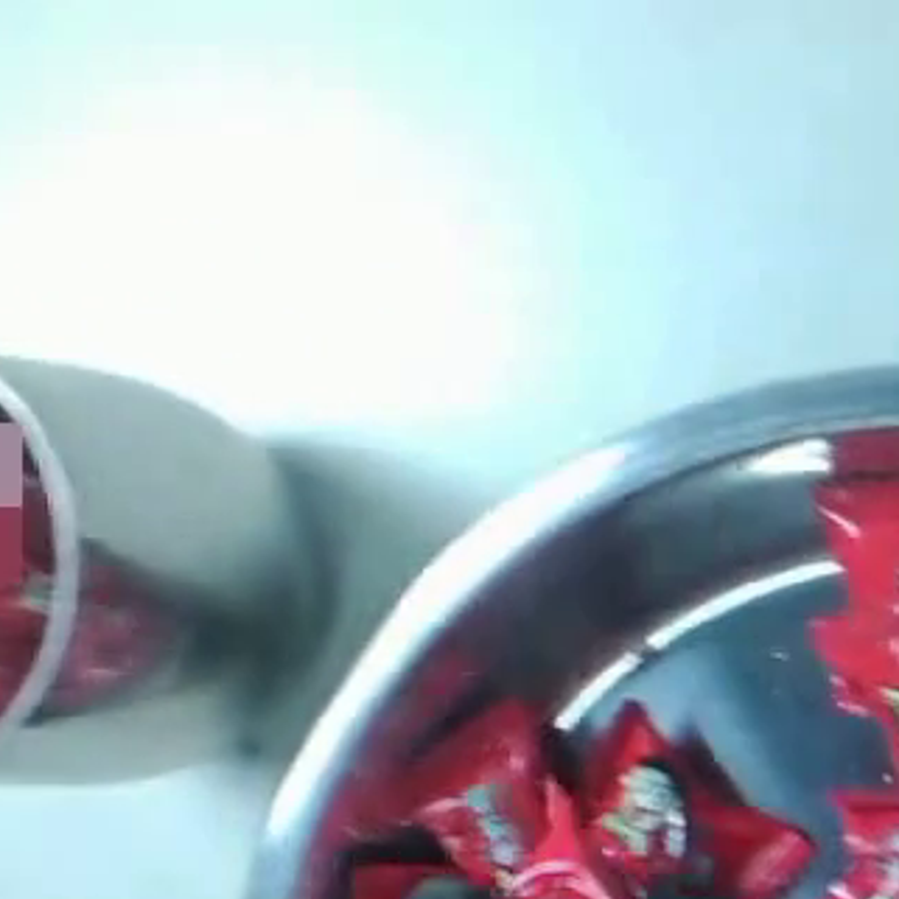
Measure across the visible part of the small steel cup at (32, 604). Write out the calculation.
Real size ≈ 6.5 cm
Edge pixels: (28, 780), (39, 363)
Size in pixels = √((39 - 28)² + (780 - 363)²) = 417 px
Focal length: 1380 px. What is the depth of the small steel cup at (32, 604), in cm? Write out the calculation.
Distance from the camera = focal length × real size / size in pixels = 1380 × 6.5 / 417 = 21.5 cm
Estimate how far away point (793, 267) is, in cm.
23.6
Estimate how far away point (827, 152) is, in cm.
23.3
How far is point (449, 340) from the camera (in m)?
0.260
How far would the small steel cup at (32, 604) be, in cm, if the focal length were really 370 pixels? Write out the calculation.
Distance from the camera = focal length × real size / size in pixels = 370 × 6.5 / 417 = 5.8 cm
